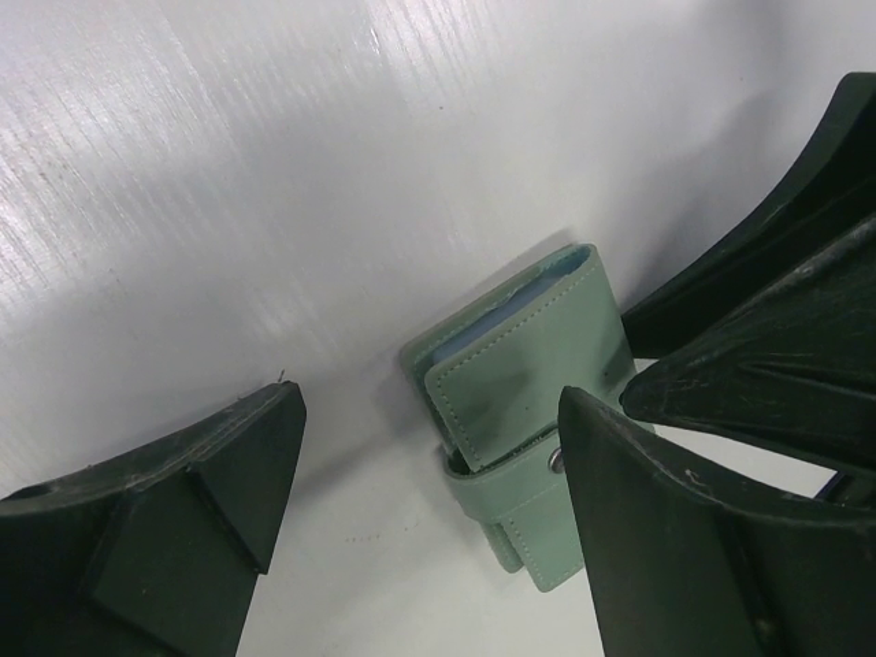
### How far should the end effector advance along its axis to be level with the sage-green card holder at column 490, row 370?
Close to 10 mm.

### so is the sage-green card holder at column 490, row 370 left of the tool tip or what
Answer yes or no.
No

